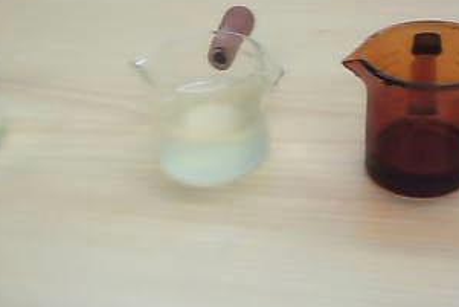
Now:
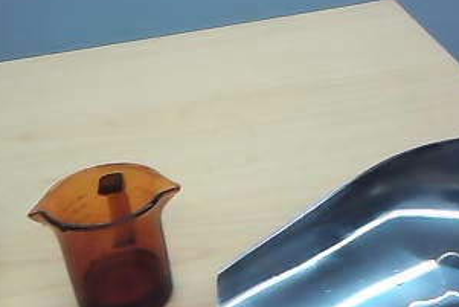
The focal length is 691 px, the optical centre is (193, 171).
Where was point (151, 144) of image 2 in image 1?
[440, 9]
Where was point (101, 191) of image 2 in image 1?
[414, 50]
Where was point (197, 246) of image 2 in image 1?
out of view
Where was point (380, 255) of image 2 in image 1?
out of view
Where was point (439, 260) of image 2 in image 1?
out of view
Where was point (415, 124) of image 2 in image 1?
out of view
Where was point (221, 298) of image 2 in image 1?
out of view
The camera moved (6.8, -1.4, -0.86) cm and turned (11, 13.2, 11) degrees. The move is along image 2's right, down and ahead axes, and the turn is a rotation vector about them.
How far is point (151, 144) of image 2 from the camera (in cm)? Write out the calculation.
Match in image 1: (440, 9)
Lens distortion: small
Corrected for the turn = (440, 9) rotated by (-11, -13.2, -11) degrees = (247, 123)
Parallax in x = 247 - 151 = 96 px
Pixels from centre = 247 - 193 = 54 px
Depth = (focal length × move right - pixels from centre × move ahead) / parallax = (691 × 6.8 - 54 × (-0.86)) / 96 = (4698.8 - (-46.44)) / 96 = 4745.24 / 96 = 49.4 cm
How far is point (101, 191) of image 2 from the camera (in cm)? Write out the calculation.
Match in image 1: (414, 50)
Lens distortion: small
Corrected for the turn = (414, 50) rotated by (-11, -13.2, -11) degrees = (233, 163)
Parallax in x = 233 - 101 = 132 px
Pixels from centre = 233 - 193 = 40 px
Depth = (focal length × move right - pixels from centre × move ahead) / parallax = (691 × 6.8 - 40 × (-0.86)) / 132 = (4698.8 - (-34.4)) / 132 = 4733.2 / 132 = 35.9 cm
